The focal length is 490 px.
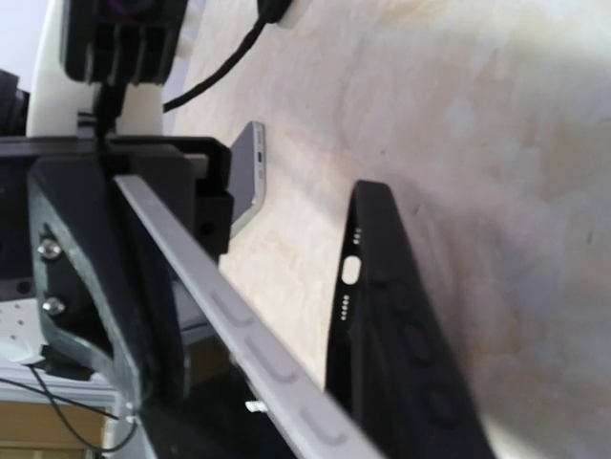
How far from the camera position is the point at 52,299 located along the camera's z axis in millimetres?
144

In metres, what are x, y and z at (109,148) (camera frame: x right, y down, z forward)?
(-0.064, -0.027, 0.155)

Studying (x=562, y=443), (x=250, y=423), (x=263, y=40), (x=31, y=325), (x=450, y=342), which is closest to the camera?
(x=250, y=423)

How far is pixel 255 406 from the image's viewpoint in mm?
65

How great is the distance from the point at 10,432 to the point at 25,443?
0.200 ft

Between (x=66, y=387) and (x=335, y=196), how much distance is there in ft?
2.557

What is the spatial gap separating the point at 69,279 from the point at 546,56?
0.162 m

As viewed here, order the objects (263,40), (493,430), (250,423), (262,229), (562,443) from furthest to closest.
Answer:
(263,40)
(262,229)
(493,430)
(562,443)
(250,423)

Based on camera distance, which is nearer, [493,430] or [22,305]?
[493,430]

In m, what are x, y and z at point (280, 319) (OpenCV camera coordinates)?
(-0.012, 0.051, 0.275)

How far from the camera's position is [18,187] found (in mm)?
140

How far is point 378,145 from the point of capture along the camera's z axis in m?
0.211

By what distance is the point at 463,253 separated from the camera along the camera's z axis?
157mm

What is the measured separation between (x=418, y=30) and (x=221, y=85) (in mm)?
309

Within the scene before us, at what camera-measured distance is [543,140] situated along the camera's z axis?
5.24 inches

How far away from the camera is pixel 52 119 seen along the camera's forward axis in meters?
0.163

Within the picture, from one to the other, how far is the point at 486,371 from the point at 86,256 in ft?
0.391

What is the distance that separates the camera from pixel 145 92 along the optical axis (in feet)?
0.563

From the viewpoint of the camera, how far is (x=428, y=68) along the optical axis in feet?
0.611

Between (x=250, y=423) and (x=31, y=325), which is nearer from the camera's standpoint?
(x=250, y=423)

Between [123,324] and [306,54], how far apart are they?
23.2 cm

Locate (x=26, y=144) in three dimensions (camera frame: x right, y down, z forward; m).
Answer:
(-0.093, -0.029, 0.151)

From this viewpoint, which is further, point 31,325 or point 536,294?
point 31,325
